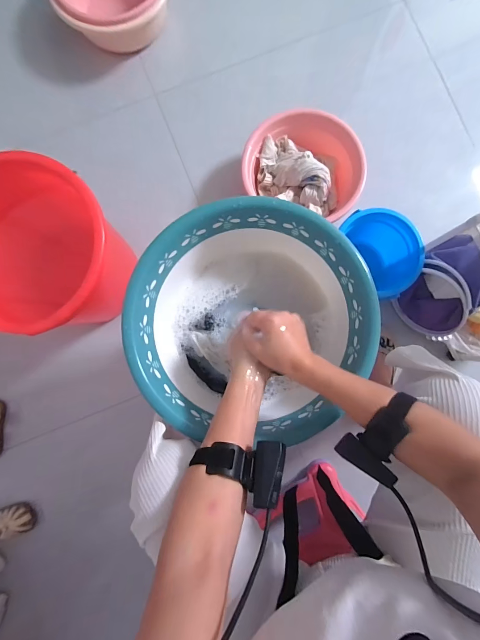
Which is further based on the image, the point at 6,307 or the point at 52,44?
the point at 52,44

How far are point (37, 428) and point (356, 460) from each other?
867 millimetres

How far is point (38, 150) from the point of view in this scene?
3.112ft

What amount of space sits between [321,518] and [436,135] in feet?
3.581

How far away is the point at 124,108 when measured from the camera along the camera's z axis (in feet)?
3.020

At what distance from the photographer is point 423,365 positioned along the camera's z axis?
0.417 meters

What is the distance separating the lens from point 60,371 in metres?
0.850

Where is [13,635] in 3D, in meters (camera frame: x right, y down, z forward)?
(-0.562, 0.787, 0.755)

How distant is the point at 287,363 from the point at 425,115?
3.233ft

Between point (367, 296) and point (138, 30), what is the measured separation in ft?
3.454

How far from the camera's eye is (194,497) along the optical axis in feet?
1.033

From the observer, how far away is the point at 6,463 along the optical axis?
0.825m

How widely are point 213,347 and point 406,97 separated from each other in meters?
1.010

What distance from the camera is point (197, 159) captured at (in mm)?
957

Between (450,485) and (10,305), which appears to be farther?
(10,305)

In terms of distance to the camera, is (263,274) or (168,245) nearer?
(168,245)

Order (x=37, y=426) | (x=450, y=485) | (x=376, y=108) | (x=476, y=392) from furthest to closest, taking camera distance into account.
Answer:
(x=376, y=108) > (x=37, y=426) > (x=476, y=392) > (x=450, y=485)

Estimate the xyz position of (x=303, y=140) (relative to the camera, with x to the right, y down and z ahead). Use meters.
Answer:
(0.177, -0.489, 0.812)

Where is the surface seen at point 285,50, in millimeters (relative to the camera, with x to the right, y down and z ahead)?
(159, -918, 1020)

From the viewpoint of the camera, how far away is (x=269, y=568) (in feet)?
1.353

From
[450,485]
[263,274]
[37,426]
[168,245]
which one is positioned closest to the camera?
[450,485]

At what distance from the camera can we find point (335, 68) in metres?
1.006

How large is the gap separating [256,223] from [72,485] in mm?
878
